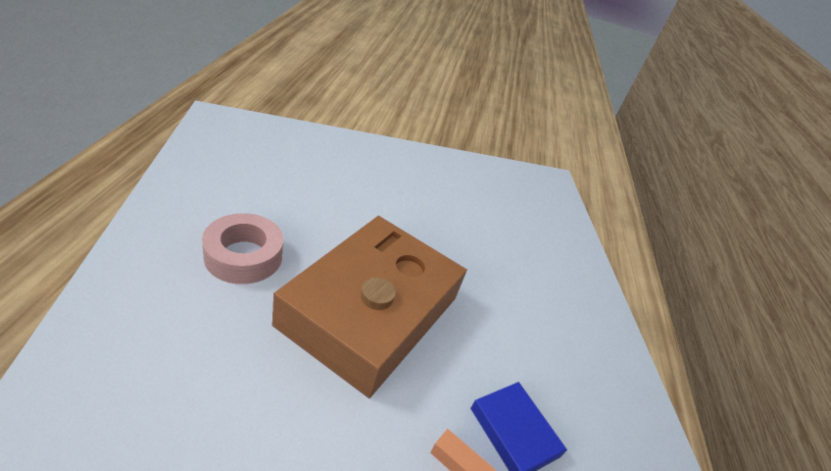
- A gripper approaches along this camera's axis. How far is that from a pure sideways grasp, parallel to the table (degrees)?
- 40 deg.
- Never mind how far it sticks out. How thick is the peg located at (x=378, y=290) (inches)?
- 0.9 inches.
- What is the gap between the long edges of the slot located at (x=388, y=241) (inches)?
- 0.3 inches.
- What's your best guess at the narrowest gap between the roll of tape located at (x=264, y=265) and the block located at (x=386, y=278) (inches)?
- 1.3 inches.
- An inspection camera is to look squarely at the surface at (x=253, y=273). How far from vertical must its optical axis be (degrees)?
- 90 deg.
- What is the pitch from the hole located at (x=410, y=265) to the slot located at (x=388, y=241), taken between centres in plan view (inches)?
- 1.1 inches.
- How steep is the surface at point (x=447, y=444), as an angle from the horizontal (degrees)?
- 0 deg.
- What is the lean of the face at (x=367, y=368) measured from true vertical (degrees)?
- 1 deg.
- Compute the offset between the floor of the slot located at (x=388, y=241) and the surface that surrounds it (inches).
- 0.2 inches.
